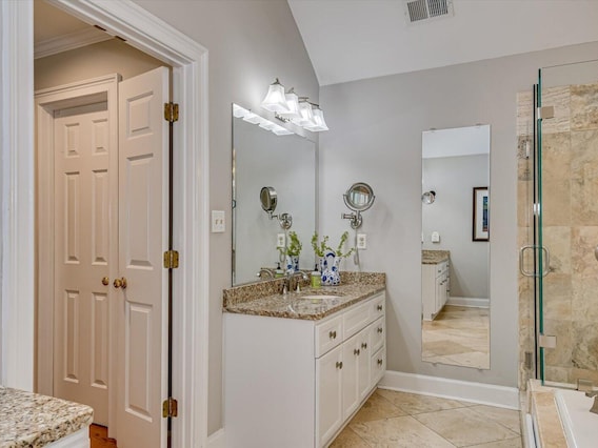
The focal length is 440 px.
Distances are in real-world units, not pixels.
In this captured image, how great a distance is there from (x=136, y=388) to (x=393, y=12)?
2905 millimetres

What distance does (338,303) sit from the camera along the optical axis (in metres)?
2.48

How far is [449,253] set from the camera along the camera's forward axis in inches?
129

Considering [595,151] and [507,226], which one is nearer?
[595,151]

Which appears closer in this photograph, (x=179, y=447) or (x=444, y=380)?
(x=179, y=447)

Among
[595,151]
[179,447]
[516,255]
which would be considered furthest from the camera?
[516,255]

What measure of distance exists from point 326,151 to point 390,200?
26.4 inches

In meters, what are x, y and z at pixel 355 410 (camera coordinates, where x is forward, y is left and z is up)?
(2.70, -0.34, -1.14)

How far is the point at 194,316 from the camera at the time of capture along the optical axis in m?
2.19

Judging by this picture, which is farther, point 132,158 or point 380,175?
point 380,175

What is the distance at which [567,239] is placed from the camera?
2.65 meters

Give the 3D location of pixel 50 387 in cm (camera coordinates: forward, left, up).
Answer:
(299, 170, -112)

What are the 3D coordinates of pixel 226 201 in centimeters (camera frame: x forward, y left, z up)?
(245, 40, 13)

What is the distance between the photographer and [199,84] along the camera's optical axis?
7.32 ft

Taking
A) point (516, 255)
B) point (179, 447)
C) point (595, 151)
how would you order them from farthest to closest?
point (516, 255), point (595, 151), point (179, 447)

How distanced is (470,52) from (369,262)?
172 cm

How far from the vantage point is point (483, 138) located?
318cm

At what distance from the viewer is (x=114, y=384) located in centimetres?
258

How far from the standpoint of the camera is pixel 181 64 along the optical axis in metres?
2.19

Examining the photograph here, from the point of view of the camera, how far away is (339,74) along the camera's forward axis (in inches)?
141

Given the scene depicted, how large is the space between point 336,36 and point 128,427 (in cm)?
295

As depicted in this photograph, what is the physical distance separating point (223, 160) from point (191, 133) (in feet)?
0.93

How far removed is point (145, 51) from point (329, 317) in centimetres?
158
